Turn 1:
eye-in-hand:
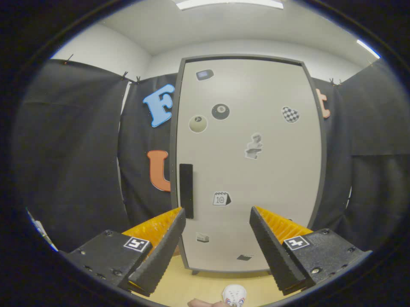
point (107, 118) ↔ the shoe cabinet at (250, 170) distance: 102 centimetres
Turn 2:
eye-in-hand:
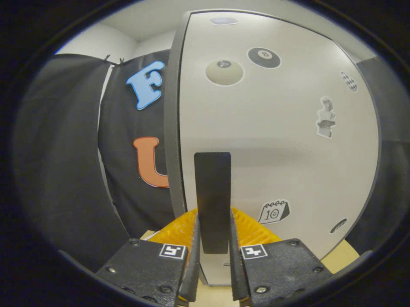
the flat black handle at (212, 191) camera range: 12 centimetres
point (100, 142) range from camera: 68 centimetres
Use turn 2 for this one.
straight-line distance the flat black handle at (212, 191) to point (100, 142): 87 centimetres
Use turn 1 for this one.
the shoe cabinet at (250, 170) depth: 29 centimetres
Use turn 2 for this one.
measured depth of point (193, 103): 15 centimetres
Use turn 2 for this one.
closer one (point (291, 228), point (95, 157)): point (291, 228)
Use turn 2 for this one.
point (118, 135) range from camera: 70 centimetres
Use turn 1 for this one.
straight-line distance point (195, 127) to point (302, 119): 26 centimetres
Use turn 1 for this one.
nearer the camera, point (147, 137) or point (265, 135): point (265, 135)
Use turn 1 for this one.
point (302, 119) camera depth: 27 centimetres
